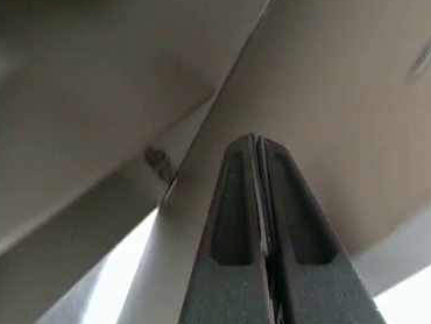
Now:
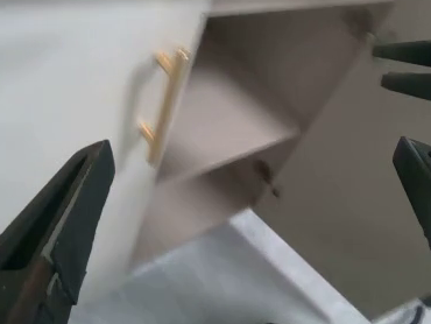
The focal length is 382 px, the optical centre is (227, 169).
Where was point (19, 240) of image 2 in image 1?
on the gripper
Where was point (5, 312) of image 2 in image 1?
on the gripper
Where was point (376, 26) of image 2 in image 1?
out of view
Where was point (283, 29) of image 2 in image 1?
out of view
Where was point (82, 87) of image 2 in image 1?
out of view
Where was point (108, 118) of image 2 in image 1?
out of view
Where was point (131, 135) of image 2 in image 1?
out of view
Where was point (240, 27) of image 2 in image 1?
out of view
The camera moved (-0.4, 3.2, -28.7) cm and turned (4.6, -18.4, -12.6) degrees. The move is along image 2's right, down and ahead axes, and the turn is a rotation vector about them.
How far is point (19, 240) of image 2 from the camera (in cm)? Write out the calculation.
Same point in image 1: it moves with the camera, so can't triangulate
Estimated depth: about 8.7 cm
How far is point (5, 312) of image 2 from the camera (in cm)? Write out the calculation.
Same point in image 1: it moves with the camera, so can't triangulate
Estimated depth: about 7.1 cm
